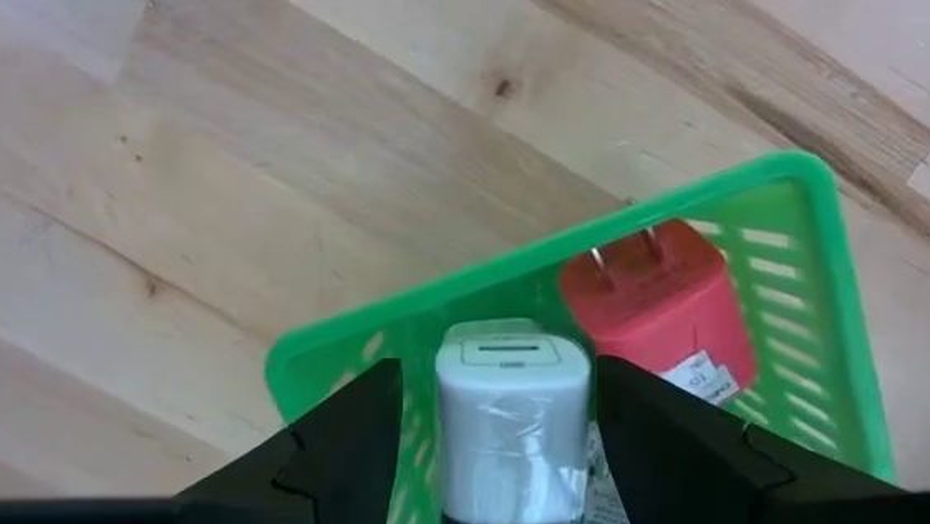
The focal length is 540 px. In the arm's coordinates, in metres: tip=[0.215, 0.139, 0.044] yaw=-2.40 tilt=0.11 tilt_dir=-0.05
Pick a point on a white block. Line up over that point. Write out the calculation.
White block: at (511, 433)
Where the gripper would land: (511, 385)
Gap right in the image ~ -0.001 m
Gap up in the image ~ -0.002 m
Image right, in the arm's axes = (cos(yaw), sin(yaw)) = (cos(-2.40), sin(-2.40)) = (-0.737, -0.675)
Image up, in the arm's axes = (-sin(yaw), cos(yaw)) = (0.675, -0.737)
Move = gap right * image right + gap up * image up = -0.001 * (-0.737, -0.675) + (-0.002) * (0.675, -0.737) = (-0.001, 0.002) m
New position = tip + move = (0.215, 0.139) + (-0.001, 0.002) = (0.214, 0.141) m
Length of the move = sqrt((-0.001)**2 + 0.002**2) = 0.002 m
Lined up before moving (within 0.02 m)? 0.002 < 0.02, so yes
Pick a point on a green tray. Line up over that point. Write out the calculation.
Green tray: at (794, 315)
Where the gripper would land: (511, 385)
Gap right in the image ~ 0.060 m
Gap up in the image ~ 0.013 m
Image right, in the arm's axes = (cos(yaw), sin(yaw)) = (cos(-2.40), sin(-2.40)) = (-0.737, -0.675)
Image up, in the arm's axes = (-sin(yaw), cos(yaw)) = (0.675, -0.737)
Move = gap right * image right + gap up * image up = 0.060 * (-0.737, -0.675) + 0.013 * (0.675, -0.737) = (-0.035, -0.050) m
New position = tip + move = (0.215, 0.139) + (-0.035, -0.050) = (0.180, 0.089) m
Length of the move = sqrt((-0.035)**2 + (-0.050)**2) = 0.061 m
Lined up before moving (within 0.02 m)? 0.061 >= 0.02, so no
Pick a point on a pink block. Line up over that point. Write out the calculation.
Pink block: at (660, 307)
Where the gripper would land: (511, 385)
Gap right in the image ~ 0.031 m
Gap up in the image ~ 0.013 m
Image right, in the arm's axes = (cos(yaw), sin(yaw)) = (cos(-2.40), sin(-2.40)) = (-0.737, -0.675)
Image up, in the arm's axes = (-sin(yaw), cos(yaw)) = (0.675, -0.737)
Move = gap right * image right + gap up * image up = 0.031 * (-0.737, -0.675) + 0.013 * (0.675, -0.737) = (-0.014, -0.031) m
New position = tip + move = (0.215, 0.139) + (-0.014, -0.031) = (0.201, 0.108) m
Length of the move = sqrt((-0.014)**2 + (-0.031)**2) = 0.034 m
Lined up before moving (within 0.02 m)? 0.034 >= 0.02, so no
